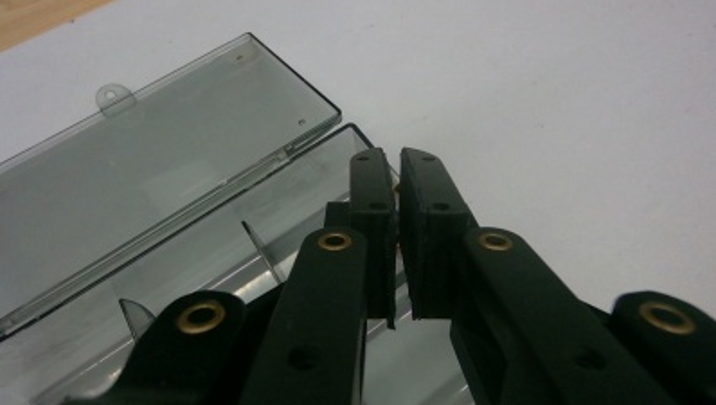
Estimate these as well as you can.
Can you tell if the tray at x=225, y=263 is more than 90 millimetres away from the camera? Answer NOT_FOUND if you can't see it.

Yes.

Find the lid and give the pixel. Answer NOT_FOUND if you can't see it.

x=153, y=155

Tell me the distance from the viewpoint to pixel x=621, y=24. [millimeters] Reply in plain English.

Roughly 240 millimetres.

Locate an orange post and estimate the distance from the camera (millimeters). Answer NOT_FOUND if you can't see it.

NOT_FOUND

